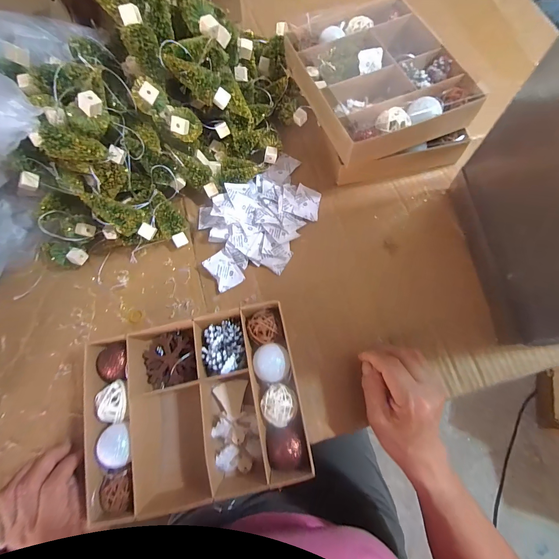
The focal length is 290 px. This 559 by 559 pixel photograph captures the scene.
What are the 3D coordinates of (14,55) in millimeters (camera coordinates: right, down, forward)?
(-292, -247, 327)

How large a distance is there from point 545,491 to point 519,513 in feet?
0.345

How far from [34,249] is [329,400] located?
0.453 m

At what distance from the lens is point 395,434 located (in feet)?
0.823

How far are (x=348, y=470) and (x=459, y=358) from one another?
26.2cm

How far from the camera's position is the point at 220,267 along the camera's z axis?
14.11 inches

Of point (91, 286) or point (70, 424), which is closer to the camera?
point (70, 424)

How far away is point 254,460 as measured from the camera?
29.1cm

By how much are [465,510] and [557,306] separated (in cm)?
20.9

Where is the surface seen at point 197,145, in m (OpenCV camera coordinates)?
(-0.109, -0.179, 0.389)

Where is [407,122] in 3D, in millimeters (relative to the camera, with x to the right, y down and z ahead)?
(142, -173, 316)

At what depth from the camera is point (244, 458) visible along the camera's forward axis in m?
0.290

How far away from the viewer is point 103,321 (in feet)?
1.174

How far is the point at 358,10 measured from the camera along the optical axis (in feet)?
1.267

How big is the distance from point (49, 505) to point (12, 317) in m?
0.231

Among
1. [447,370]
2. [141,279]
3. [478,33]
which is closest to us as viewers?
[447,370]

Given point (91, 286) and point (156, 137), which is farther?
point (91, 286)

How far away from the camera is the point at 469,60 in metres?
0.472

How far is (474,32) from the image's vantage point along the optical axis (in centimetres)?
47.9

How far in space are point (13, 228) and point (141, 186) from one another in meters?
0.187

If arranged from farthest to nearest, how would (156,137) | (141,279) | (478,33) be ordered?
(478,33) → (141,279) → (156,137)

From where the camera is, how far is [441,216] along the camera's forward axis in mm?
351

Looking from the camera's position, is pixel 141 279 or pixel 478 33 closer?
pixel 141 279
